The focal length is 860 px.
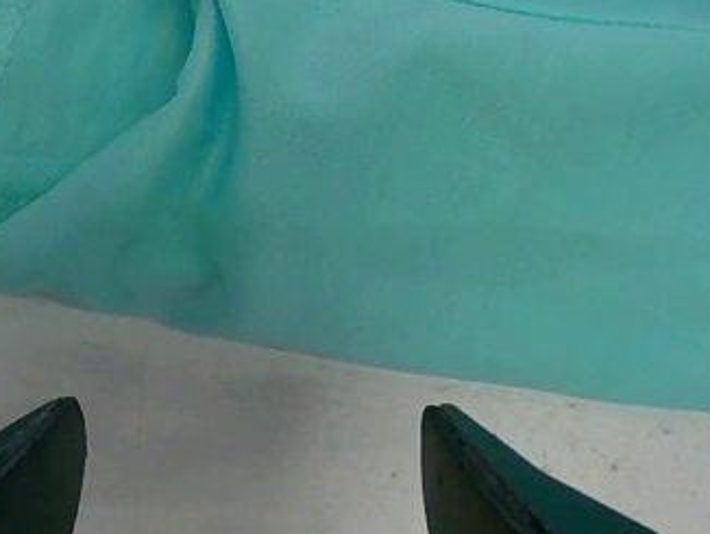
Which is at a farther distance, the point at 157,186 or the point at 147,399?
the point at 147,399

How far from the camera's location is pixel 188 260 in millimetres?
169

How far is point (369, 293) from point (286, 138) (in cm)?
4.9

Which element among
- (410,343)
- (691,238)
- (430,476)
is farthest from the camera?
(691,238)

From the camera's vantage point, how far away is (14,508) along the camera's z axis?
0.106 metres

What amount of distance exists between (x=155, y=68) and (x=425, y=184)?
0.207ft

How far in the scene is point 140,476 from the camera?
191 mm

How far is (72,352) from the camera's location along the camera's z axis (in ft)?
0.599

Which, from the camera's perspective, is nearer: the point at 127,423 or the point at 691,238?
the point at 127,423

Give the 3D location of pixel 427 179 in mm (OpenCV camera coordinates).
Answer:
(15, -19, 188)

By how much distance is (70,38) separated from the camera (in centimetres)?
17.6

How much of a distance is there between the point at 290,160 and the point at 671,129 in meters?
0.109

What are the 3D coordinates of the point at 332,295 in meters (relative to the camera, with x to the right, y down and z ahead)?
(-0.005, 0.006, 0.192)

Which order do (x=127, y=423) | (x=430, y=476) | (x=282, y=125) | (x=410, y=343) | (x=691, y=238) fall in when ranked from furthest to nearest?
(x=691, y=238)
(x=410, y=343)
(x=127, y=423)
(x=282, y=125)
(x=430, y=476)

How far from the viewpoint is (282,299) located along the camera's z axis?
18.6 centimetres

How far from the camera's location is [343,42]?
6.62 inches

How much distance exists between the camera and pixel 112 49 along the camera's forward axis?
180mm

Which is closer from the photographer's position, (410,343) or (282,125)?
(282,125)

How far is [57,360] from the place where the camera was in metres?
0.181

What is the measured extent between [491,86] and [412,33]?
0.024 meters

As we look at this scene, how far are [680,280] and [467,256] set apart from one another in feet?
0.218

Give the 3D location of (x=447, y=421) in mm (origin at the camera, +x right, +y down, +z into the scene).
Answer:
(14, 24, 132)

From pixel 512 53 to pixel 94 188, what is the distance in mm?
96
